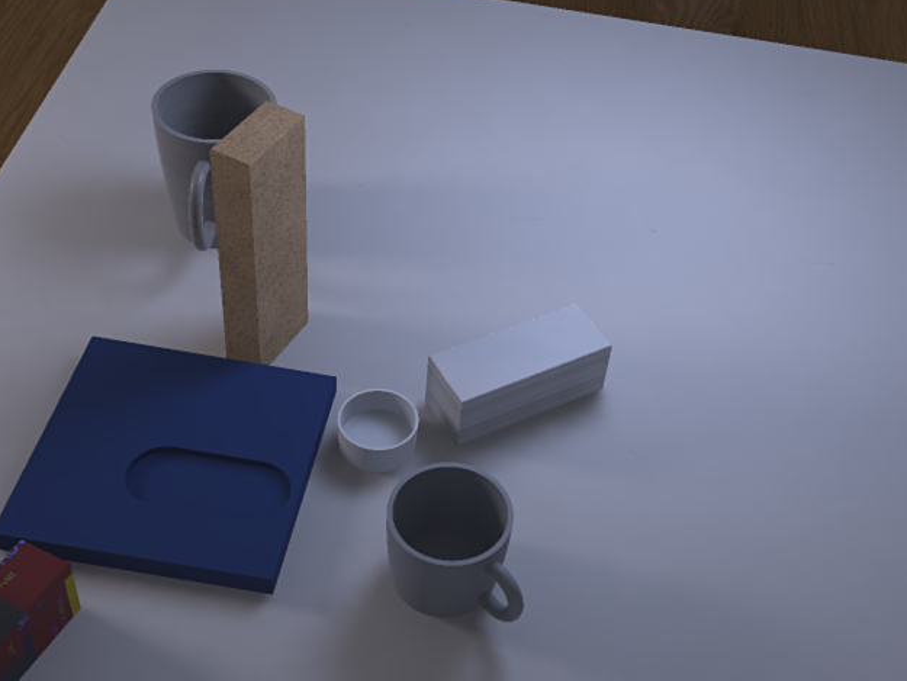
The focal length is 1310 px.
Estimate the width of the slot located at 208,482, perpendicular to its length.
4.9 cm
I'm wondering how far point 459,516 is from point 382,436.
9.3 cm
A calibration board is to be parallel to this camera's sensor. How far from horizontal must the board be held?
44°
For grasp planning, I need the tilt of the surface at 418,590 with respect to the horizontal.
85°
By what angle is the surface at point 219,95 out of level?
88°
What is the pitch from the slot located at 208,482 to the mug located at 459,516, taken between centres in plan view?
16.7 cm
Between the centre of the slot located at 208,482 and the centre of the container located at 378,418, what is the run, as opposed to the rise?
12.2 cm
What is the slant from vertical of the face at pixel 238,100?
3°
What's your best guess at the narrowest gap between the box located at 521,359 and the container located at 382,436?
2.1 cm
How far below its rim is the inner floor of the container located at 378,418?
2.0 cm
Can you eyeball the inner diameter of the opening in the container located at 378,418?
5.2 cm
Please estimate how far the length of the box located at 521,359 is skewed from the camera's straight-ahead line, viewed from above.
57°
